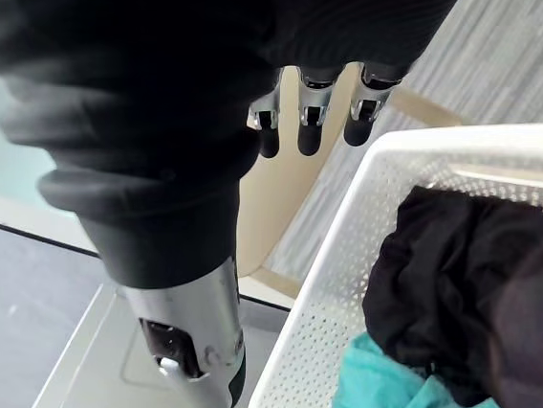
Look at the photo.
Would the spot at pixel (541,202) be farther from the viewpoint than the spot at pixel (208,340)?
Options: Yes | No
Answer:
Yes
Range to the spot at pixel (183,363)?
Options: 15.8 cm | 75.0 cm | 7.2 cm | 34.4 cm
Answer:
7.2 cm
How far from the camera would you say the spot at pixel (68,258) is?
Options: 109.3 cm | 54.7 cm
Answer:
54.7 cm
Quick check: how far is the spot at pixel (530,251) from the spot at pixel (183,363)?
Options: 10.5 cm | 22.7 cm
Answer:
22.7 cm
